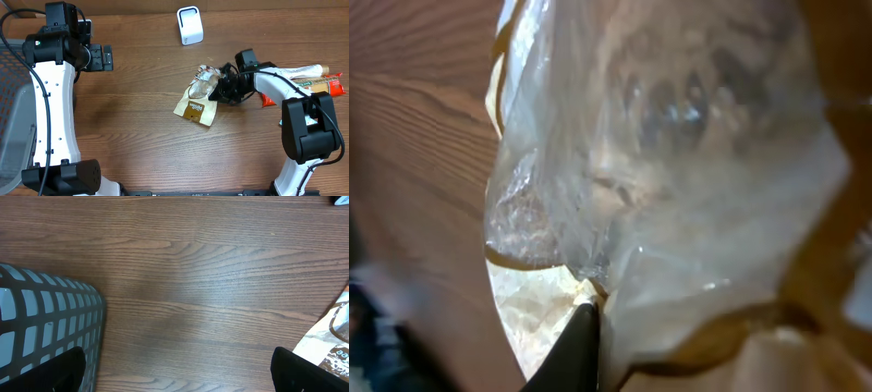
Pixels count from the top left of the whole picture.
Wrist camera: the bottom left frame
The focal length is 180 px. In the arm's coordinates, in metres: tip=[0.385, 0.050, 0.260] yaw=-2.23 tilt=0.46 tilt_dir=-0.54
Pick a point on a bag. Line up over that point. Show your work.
Bag: at (333, 339)
Spot straight below the gripper: (182, 311)
Error right in the image ≈ 0.295 m
Error up in the image ≈ -0.050 m
Image right, in the arm's axes = (cos(yaw), sin(yaw)) = (cos(-2.23), sin(-2.23)) = (-0.612, -0.790)
Image up, in the arm's axes = (-sin(yaw), cos(yaw)) = (0.790, -0.612)
Move = error right × image right + error up × image up = 0.295 × (-0.612, -0.790) + (-0.050) × (0.790, -0.612) = (-0.220, -0.202) m
New position = tip + move = (0.385, 0.050) + (-0.220, -0.202) = (0.165, -0.152) m
Distance to move = √((-0.220)² + (-0.202)²) = 0.299 m
Lined up to begin with (within 0.02 m)? 0.299 ≥ 0.02, so no
